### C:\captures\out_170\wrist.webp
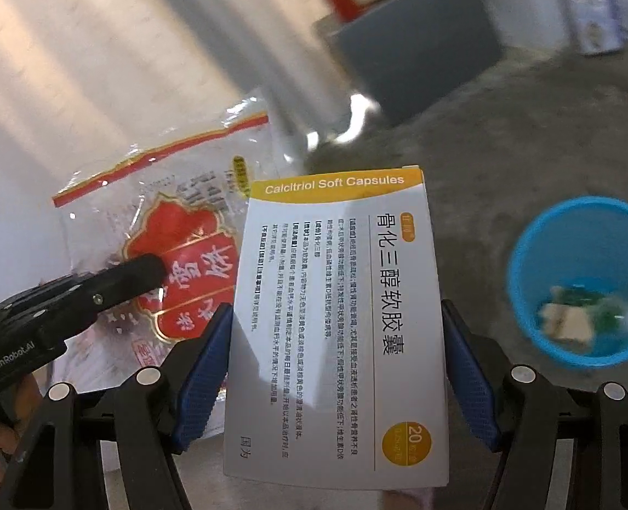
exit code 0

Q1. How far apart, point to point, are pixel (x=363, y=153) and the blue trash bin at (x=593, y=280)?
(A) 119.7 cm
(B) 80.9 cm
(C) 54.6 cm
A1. B

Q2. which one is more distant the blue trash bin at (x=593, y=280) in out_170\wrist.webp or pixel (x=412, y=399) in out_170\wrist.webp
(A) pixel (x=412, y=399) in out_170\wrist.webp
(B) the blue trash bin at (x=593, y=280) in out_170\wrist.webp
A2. B

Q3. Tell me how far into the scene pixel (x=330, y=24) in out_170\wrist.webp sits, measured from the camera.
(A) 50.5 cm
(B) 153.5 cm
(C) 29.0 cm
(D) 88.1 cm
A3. D

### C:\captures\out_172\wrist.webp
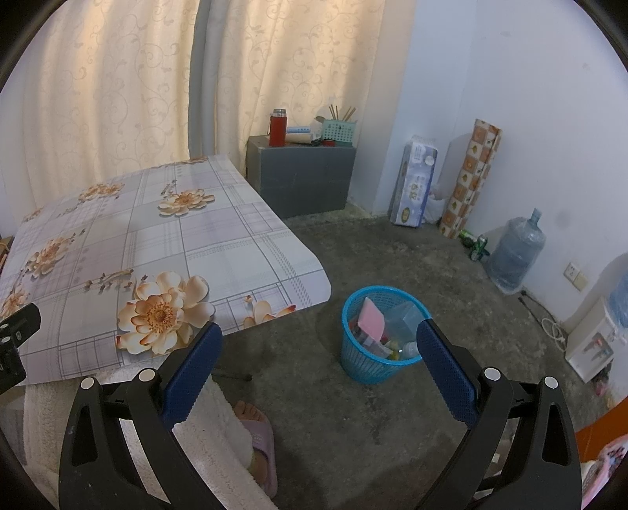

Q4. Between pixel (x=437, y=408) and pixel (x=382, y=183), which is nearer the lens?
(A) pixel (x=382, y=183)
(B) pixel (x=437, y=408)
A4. B

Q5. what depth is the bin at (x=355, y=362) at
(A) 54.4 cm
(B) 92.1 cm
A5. A

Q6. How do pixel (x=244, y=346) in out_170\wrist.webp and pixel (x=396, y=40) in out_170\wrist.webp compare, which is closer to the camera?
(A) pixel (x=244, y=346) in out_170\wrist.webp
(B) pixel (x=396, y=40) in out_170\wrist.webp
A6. A

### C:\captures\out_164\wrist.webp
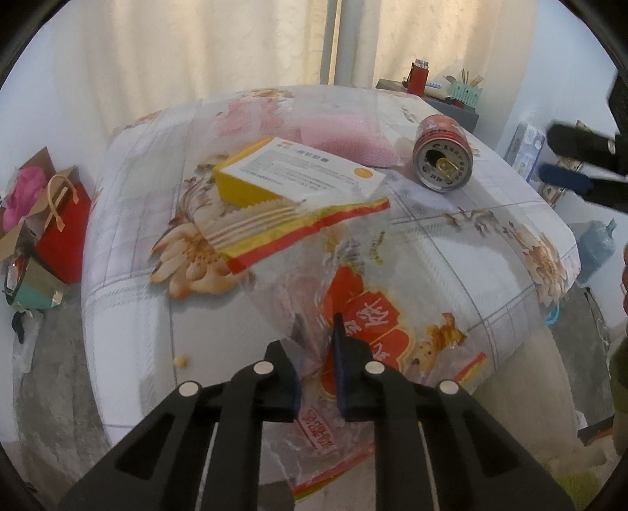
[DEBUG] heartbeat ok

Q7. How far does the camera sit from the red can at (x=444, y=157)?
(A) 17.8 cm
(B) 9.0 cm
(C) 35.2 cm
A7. A

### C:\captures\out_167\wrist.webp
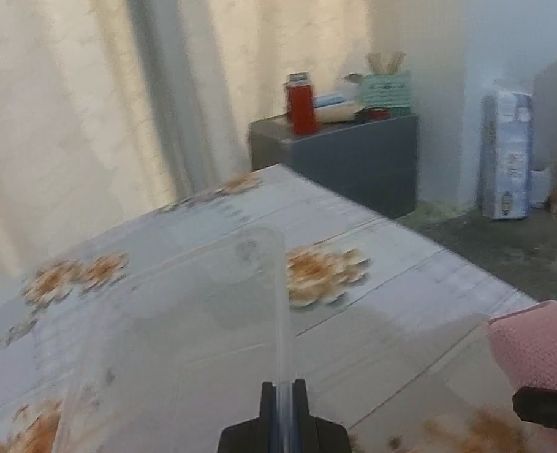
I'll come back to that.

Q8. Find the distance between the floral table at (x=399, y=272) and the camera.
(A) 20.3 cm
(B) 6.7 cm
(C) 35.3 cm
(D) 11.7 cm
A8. C

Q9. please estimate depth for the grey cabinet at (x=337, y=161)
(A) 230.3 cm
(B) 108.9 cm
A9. B

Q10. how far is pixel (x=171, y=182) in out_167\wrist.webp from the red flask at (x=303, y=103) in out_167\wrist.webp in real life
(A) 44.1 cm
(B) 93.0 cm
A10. A

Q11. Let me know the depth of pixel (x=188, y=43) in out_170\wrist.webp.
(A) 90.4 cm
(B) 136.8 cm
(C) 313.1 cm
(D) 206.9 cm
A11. A

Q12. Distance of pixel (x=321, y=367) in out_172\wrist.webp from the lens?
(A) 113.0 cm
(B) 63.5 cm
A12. B

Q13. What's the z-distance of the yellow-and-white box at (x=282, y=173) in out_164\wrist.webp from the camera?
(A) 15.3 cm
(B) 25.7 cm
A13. A

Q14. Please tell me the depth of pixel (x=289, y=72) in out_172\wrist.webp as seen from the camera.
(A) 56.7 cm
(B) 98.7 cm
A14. B

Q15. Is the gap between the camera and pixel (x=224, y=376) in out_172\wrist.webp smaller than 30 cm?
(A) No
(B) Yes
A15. A

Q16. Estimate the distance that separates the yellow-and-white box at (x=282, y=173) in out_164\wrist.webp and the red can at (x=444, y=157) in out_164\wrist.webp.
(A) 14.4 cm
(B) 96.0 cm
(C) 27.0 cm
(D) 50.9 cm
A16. A

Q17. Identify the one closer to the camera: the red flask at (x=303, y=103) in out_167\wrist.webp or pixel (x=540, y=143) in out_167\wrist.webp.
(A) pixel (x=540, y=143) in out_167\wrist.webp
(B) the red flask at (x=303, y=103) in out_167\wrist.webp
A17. B

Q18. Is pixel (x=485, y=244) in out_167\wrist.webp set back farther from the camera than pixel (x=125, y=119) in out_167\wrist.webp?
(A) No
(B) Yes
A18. B

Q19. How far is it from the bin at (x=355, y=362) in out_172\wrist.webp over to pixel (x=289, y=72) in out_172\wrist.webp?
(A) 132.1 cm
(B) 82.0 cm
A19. A

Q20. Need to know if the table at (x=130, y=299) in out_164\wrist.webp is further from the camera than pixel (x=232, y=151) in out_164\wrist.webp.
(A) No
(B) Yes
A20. A

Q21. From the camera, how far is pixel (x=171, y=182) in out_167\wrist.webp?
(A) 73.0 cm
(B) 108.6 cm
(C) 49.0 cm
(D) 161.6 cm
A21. B

